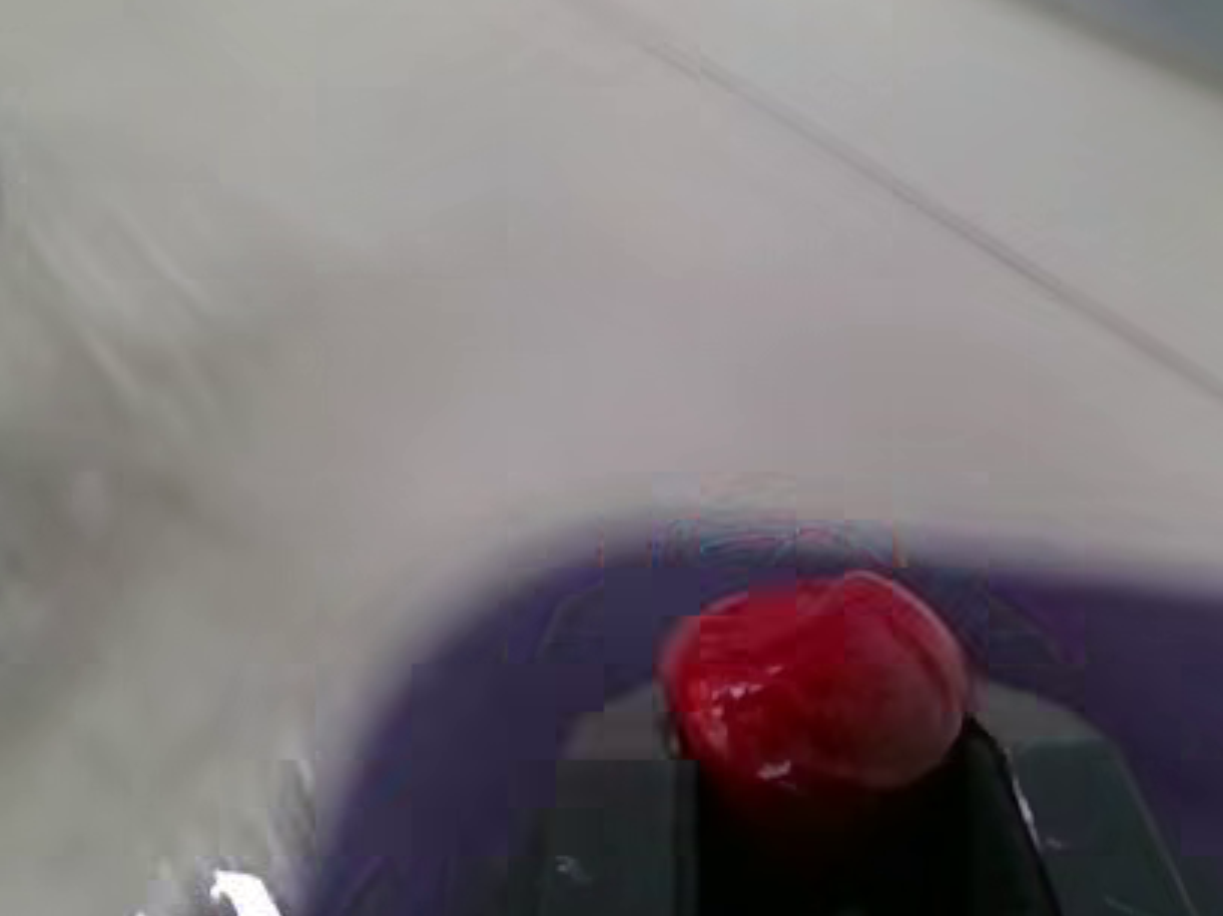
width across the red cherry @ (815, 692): 2.0 cm
